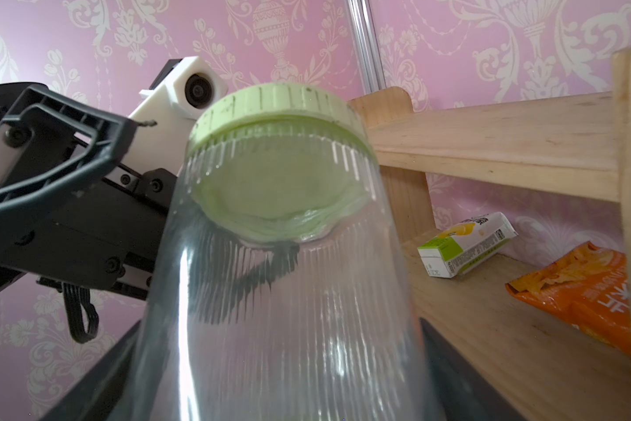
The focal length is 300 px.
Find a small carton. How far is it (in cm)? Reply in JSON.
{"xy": [462, 244], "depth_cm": 42.2}
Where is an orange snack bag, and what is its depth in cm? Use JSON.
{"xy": [581, 297], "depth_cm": 28.5}
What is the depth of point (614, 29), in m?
0.320
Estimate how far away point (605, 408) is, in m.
0.237
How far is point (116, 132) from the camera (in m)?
0.093
